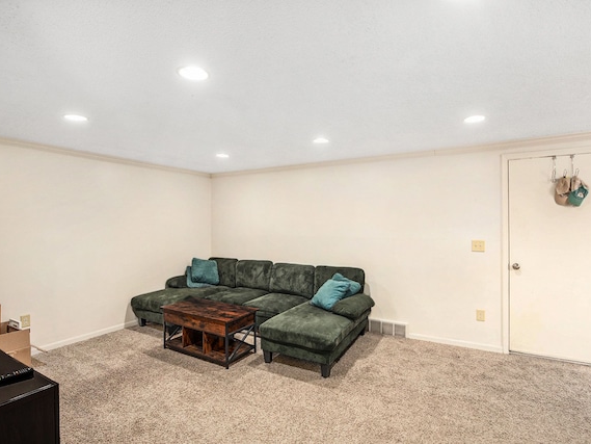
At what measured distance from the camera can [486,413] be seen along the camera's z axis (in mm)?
2193

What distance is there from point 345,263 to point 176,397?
99.8 inches

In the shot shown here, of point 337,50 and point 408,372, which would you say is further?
point 408,372

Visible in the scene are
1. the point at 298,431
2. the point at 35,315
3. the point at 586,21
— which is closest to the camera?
the point at 586,21

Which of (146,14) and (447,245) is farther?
(447,245)

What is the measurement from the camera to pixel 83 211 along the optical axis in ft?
12.6

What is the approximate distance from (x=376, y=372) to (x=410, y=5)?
285 centimetres

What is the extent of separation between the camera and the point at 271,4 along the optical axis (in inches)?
45.7

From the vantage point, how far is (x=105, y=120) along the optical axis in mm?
2594

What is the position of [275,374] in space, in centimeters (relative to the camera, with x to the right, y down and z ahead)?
(-18, 144, 285)

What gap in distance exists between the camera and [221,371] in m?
2.93

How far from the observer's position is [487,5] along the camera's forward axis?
1147mm

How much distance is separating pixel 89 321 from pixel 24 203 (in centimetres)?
158

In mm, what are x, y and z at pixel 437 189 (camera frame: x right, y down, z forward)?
(1726, -389, 3567)

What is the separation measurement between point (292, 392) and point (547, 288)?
2795mm

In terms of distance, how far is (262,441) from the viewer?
1988 millimetres

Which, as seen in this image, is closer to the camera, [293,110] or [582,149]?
[293,110]

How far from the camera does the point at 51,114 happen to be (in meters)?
2.48

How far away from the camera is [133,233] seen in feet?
14.3

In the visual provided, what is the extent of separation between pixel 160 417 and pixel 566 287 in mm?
3891

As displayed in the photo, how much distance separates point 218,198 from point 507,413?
4833 millimetres

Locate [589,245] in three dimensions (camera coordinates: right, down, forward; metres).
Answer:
(2.90, 0.23, 2.85)

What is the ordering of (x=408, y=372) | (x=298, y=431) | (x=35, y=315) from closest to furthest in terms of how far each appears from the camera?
(x=298, y=431), (x=408, y=372), (x=35, y=315)
